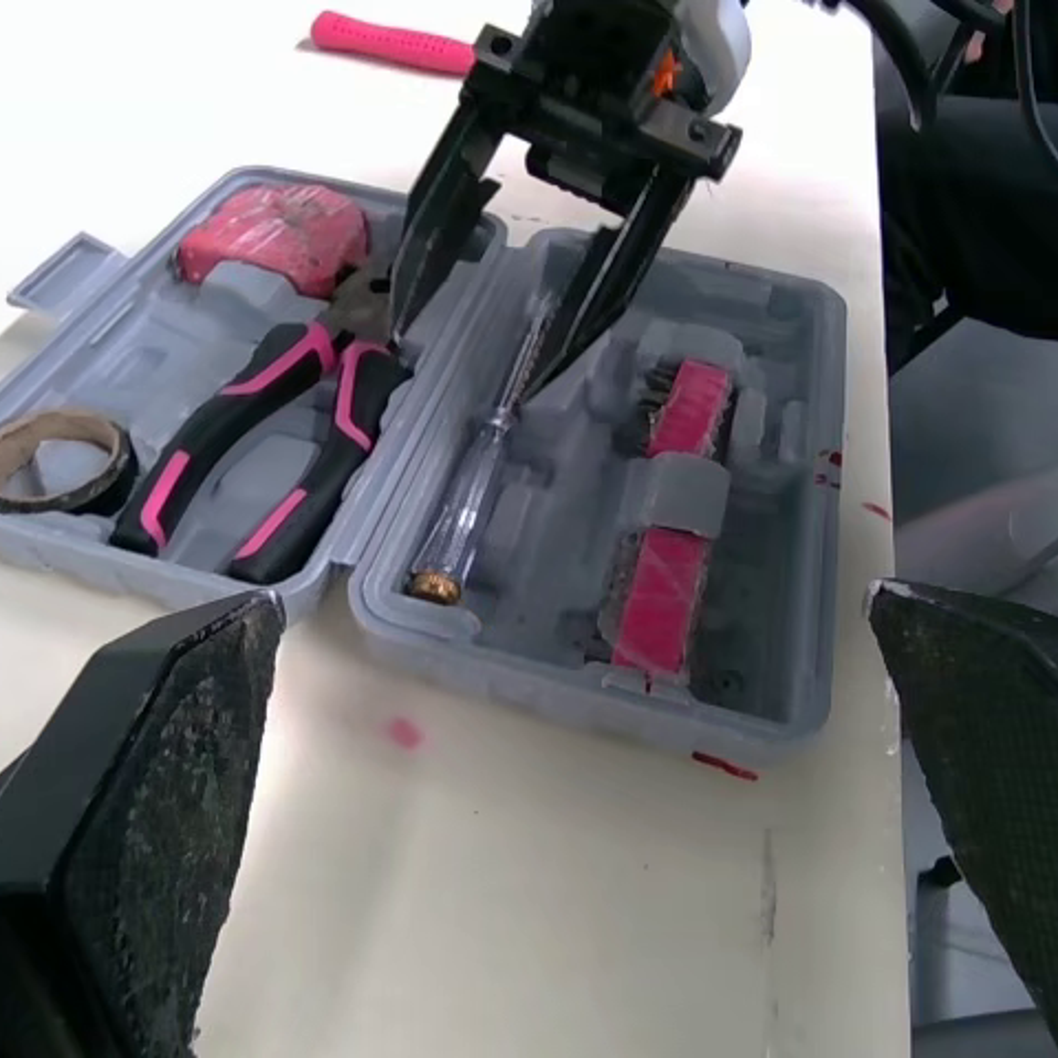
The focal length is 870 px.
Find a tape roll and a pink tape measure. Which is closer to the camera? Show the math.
Tape roll: at (51, 461), depth ≈ 23.7 cm
Pink tape measure: at (278, 232), depth ≈ 31.2 cm
Comparison: 23.7 < 31.2
Answer: tape roll
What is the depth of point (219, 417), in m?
0.249
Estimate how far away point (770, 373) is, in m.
0.291
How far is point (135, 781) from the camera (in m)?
0.064
